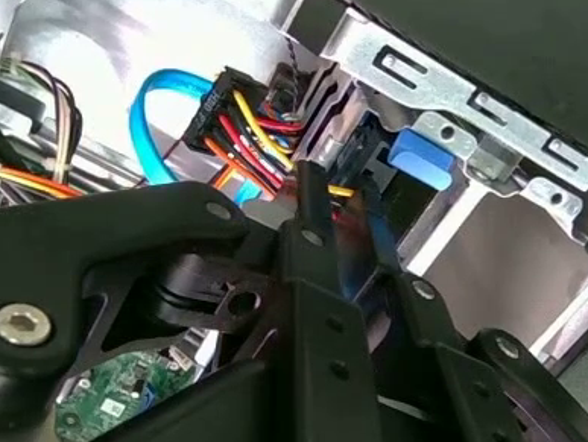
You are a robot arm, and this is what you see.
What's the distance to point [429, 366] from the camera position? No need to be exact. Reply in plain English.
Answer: Its depth is about 10 centimetres.
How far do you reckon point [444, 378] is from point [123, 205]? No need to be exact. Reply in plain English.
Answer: Around 6 centimetres, point to point.
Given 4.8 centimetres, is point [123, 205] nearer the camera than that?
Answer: No
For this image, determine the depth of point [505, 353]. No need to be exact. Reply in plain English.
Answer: Depth: 12 centimetres.
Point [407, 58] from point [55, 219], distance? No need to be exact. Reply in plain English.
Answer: 8 centimetres
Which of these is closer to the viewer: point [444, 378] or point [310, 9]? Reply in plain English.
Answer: Point [444, 378] is in front.
